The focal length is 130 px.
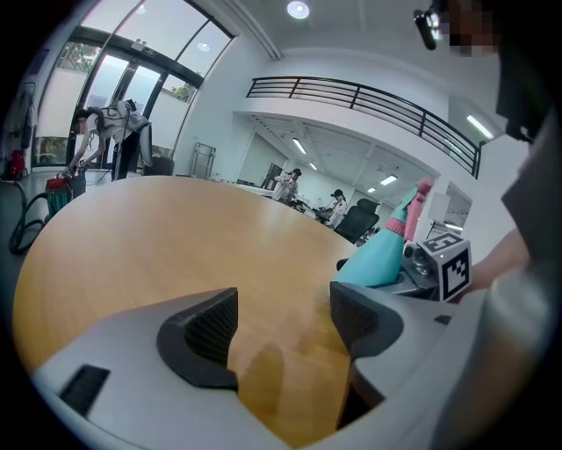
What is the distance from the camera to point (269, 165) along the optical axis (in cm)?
567.3

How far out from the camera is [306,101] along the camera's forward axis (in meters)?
2.098

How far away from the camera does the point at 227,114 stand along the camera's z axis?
2.841m

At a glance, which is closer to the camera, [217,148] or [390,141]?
[390,141]

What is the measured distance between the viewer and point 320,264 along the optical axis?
0.963 feet

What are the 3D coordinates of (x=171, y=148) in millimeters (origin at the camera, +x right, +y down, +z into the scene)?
(-2606, -1809, 2392)

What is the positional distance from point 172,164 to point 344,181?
6006mm

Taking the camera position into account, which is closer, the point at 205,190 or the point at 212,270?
the point at 212,270

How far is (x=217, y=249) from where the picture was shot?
19.8 centimetres

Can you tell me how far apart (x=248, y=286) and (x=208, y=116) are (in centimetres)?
397.8

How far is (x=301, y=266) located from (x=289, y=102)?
130.95 inches

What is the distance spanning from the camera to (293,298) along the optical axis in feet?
0.558

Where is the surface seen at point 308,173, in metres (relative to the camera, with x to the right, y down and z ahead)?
(1.303, -2.337, 5.912)

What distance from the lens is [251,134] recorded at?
3864 millimetres

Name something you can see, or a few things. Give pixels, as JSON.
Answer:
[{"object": "bottle", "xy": [378, 258]}]

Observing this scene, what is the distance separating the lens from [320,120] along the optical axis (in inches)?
80.90

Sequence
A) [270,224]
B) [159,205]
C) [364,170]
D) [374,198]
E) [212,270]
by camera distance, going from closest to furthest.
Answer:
[212,270], [159,205], [270,224], [364,170], [374,198]

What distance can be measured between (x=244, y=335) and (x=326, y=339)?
9.5 centimetres
